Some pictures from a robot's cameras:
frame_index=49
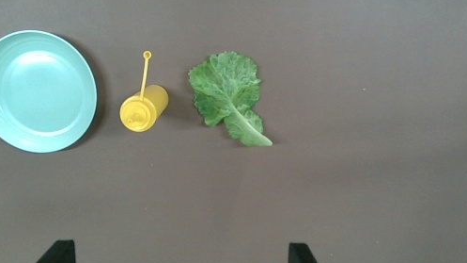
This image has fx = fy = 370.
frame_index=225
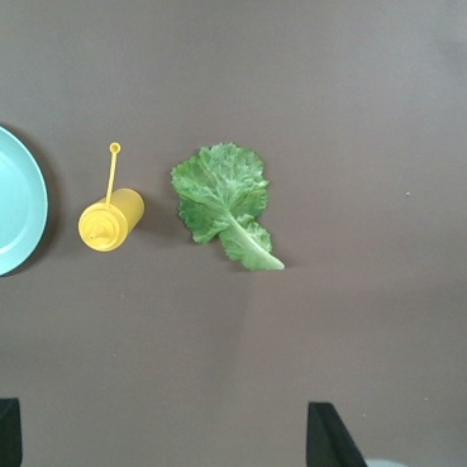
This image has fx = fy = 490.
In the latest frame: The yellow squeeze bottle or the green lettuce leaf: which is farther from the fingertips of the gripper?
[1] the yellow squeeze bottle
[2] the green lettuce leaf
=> [2]
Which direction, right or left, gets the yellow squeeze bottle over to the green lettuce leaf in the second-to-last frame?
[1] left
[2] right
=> [2]
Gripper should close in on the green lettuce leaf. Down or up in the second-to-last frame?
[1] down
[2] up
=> [2]
